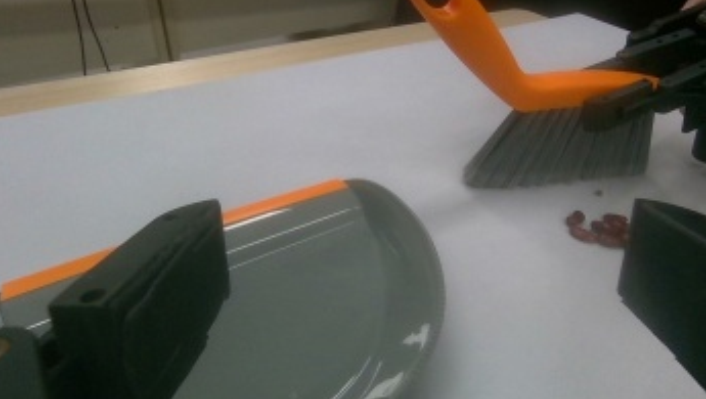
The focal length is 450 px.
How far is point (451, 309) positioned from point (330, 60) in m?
0.292

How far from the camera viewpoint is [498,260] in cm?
24.1

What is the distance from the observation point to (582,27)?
57.6cm

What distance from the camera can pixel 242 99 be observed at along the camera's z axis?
14.13 inches

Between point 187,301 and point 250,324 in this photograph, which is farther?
point 250,324

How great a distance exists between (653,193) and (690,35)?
105 millimetres

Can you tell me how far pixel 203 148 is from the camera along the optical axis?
12.02 inches

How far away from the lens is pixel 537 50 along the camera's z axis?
1.633ft

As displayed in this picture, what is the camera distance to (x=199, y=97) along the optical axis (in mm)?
357

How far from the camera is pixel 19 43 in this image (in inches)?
44.90

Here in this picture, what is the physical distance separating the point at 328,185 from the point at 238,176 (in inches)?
2.24

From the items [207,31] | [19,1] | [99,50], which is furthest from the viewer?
[207,31]

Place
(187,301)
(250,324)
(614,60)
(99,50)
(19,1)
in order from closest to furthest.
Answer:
(187,301)
(250,324)
(614,60)
(19,1)
(99,50)

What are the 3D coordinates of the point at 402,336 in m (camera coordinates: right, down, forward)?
(0.022, 0.061, 0.198)

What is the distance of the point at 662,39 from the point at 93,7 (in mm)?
1354

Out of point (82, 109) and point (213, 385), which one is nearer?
point (213, 385)

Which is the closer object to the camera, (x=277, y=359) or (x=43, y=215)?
(x=277, y=359)

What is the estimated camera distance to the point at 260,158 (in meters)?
0.300

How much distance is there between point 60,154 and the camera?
0.948ft

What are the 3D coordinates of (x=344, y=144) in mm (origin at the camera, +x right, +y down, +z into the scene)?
(-6, -40, 320)

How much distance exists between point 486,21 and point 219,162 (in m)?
0.183

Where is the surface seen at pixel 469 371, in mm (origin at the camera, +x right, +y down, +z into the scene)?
(51, 74, 190)

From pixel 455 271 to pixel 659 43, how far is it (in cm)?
20.2
